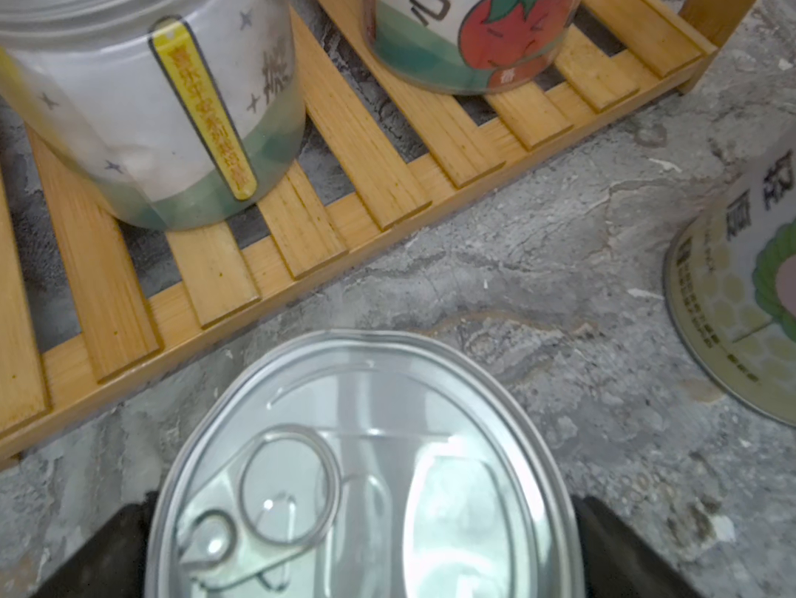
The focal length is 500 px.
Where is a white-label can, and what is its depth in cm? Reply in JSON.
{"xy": [355, 513], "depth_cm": 8.6}
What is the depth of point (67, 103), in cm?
11.1
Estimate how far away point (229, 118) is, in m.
0.13
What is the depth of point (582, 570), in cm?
8.3
